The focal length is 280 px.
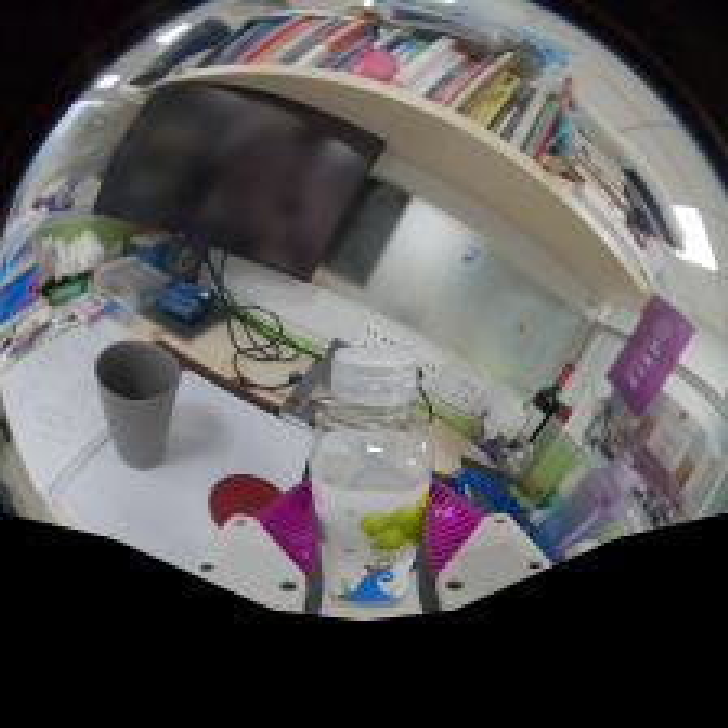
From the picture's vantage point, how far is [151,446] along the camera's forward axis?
0.614ft

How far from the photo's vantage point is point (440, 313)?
593mm

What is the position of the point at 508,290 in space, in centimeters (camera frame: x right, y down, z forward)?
(31.9, -16.0, 56.4)

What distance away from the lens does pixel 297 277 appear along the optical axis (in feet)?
1.672

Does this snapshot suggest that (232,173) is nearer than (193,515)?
No

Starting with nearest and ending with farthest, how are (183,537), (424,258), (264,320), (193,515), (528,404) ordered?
(183,537) → (193,515) → (424,258) → (264,320) → (528,404)

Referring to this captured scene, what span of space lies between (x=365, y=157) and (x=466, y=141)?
0.682 ft

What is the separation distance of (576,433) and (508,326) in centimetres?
29.1

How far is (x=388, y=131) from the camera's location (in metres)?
0.356

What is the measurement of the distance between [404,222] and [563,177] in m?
0.341

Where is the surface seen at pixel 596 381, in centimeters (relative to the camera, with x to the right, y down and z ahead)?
(54.4, 4.6, 50.0)

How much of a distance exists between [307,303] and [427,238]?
28.8cm

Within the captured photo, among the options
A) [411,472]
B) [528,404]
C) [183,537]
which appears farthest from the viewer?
[528,404]

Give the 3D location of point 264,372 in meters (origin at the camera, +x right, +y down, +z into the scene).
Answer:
(-0.177, 0.017, 0.476)

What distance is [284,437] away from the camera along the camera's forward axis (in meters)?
0.354

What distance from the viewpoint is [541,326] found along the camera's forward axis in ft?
1.926

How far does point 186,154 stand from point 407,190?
45.0 centimetres

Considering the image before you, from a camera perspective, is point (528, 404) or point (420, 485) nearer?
point (420, 485)

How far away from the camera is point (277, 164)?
388mm

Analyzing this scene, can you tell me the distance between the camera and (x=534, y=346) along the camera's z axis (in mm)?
606

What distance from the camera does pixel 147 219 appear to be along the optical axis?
1.178 feet

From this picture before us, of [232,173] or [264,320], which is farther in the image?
[264,320]

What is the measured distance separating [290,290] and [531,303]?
1.789ft
